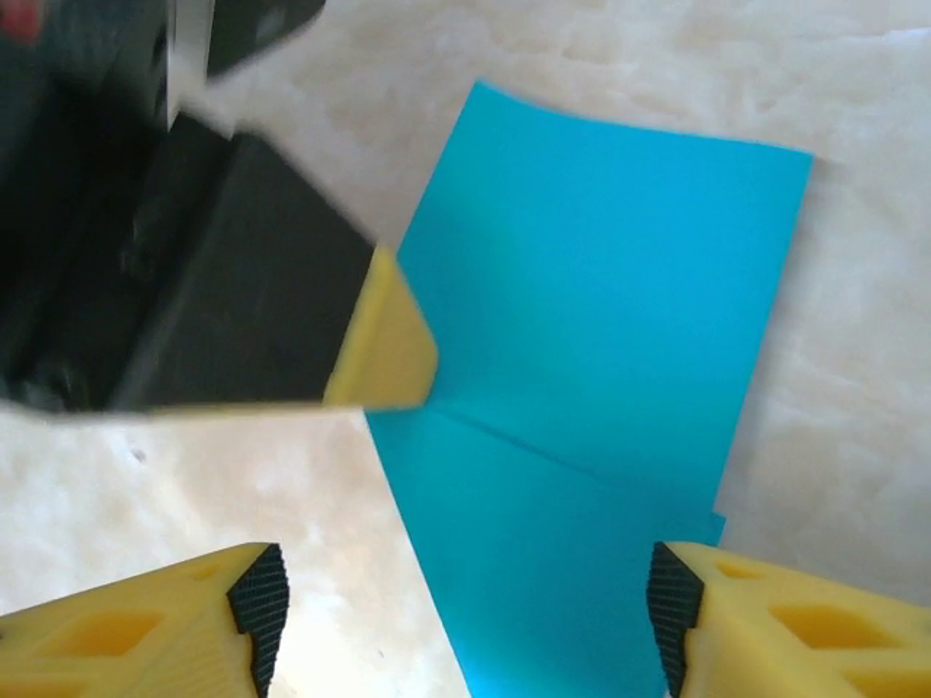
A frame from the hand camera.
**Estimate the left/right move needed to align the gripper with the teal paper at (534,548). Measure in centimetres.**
1.8 right

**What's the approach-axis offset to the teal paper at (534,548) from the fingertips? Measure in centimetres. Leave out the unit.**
4.6

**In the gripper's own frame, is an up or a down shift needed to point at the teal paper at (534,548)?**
down

